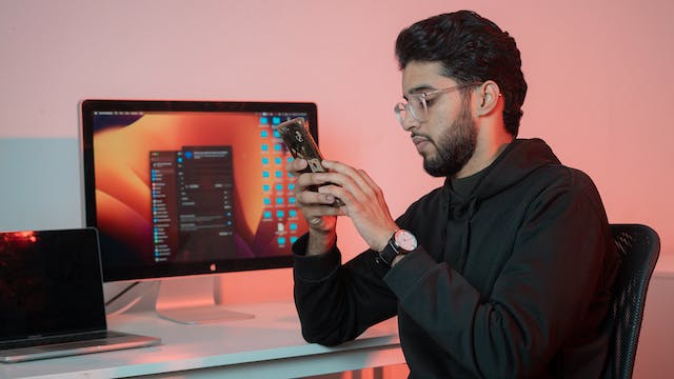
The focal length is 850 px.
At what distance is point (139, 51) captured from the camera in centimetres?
219

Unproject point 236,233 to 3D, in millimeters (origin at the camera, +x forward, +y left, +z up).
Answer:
(2066, 246, -107)

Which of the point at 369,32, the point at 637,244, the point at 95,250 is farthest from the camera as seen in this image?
the point at 369,32

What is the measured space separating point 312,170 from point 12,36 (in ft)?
3.09

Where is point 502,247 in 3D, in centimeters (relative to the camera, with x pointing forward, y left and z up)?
(143, -28, -10)

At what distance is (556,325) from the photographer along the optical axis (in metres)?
1.29

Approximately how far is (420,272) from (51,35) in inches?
48.8

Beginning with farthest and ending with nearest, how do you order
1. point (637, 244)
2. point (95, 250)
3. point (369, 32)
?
point (369, 32) → point (95, 250) → point (637, 244)

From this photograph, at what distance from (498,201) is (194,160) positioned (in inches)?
32.7

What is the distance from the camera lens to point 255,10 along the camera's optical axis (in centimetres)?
234

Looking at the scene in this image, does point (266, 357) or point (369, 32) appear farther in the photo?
point (369, 32)

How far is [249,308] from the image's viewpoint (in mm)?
2174

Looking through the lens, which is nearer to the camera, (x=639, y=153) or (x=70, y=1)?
(x=70, y=1)

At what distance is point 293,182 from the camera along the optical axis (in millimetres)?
2127

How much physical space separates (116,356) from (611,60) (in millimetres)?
1982

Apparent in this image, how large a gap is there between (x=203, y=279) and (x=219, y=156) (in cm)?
33

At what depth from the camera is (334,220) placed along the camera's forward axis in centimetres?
170

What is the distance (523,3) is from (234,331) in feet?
4.95

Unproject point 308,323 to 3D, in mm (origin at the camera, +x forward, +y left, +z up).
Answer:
(1691, 58, -269)

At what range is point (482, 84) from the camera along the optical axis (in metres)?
1.53

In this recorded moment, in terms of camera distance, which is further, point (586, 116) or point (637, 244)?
point (586, 116)

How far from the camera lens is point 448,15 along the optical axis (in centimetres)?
156

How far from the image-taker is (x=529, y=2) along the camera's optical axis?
2.74 m
